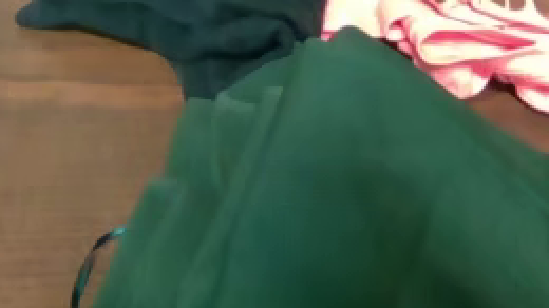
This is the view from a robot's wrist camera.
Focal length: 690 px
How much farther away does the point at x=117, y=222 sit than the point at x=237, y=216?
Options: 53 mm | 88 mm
88 mm
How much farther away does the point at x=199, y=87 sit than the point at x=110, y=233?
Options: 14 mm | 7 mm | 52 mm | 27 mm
52 mm
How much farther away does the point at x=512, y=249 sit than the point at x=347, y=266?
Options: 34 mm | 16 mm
34 mm
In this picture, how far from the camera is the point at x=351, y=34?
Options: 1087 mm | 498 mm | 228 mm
228 mm
